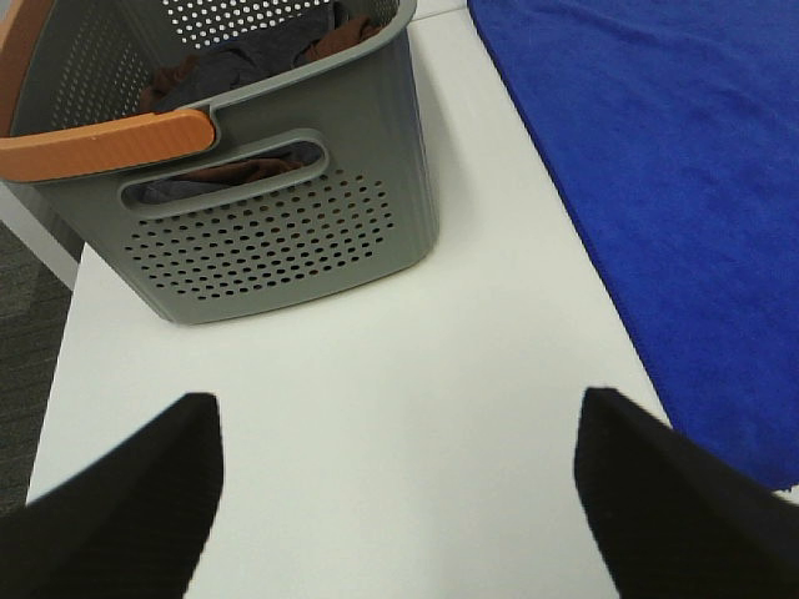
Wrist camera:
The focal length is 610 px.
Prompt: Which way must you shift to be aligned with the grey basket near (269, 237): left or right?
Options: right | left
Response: left

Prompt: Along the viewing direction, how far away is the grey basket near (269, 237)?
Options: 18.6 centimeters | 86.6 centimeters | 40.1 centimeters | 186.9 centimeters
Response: 40.1 centimeters

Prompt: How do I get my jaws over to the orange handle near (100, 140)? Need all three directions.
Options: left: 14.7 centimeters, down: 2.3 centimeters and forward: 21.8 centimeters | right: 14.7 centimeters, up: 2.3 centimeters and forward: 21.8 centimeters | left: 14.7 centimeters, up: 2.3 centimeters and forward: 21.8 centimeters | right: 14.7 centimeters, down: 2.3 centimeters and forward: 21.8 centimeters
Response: left: 14.7 centimeters, up: 2.3 centimeters and forward: 21.8 centimeters

